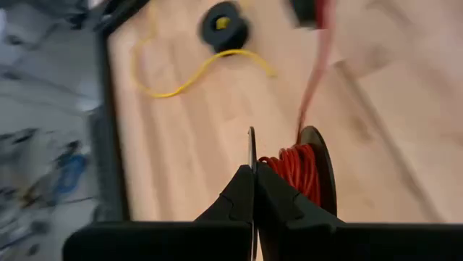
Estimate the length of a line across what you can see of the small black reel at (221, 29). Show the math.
Actual size: about 6.1 cm
Edge pixels: (203, 40), (242, 18)
Size in pixels = sqrt((242 - 203)^2 + (40 - 18)^2) = 45 px
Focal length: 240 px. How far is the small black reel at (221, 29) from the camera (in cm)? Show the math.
Distance from the camera = focal length * actual size / size in pixels = 240 * 6.1 / 45 = 32.5 cm
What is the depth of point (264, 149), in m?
0.289
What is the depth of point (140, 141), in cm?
39.2
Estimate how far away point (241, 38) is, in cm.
33.2
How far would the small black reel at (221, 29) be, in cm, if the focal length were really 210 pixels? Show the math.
Distance from the camera = focal length * actual size / size in pixels = 210 * 6.1 / 45 = 28.5 cm
